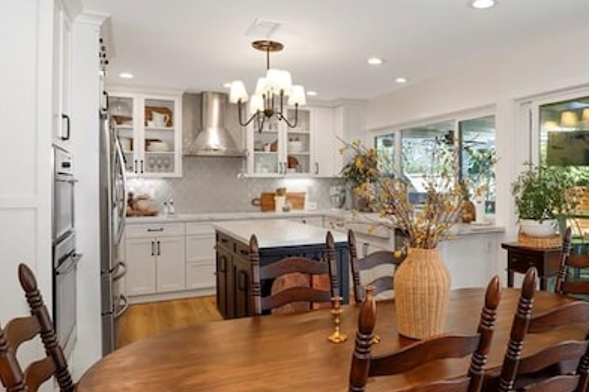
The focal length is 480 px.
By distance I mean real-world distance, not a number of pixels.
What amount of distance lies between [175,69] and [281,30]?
1761mm

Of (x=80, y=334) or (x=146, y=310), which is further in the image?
(x=146, y=310)

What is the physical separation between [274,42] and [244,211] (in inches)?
124

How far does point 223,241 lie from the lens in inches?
180

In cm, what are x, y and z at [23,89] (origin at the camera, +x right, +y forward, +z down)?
(-132, 261, -53)

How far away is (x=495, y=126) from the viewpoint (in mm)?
4151

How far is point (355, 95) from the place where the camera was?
6.12 m

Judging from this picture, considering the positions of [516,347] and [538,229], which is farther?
[538,229]

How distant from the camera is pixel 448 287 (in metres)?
1.71

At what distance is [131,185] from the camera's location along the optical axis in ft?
20.0

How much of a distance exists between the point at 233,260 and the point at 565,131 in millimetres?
2888

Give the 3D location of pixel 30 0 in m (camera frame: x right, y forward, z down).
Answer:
(-1.30, 2.62, -0.98)

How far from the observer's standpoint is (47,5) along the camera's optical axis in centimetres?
265

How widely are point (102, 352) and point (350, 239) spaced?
6.68 feet

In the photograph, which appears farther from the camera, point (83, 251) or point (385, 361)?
point (83, 251)

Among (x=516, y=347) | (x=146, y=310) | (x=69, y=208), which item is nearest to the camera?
(x=516, y=347)

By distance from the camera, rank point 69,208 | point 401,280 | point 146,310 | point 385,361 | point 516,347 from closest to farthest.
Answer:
point 385,361 → point 516,347 → point 401,280 → point 69,208 → point 146,310

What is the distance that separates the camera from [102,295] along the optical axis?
3.39 m

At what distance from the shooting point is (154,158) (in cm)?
612

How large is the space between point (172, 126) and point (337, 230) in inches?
94.0

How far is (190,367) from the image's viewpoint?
5.11 ft

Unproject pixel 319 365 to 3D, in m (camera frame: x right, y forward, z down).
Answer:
(0.09, 1.53, 0.54)

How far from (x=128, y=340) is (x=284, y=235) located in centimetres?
176
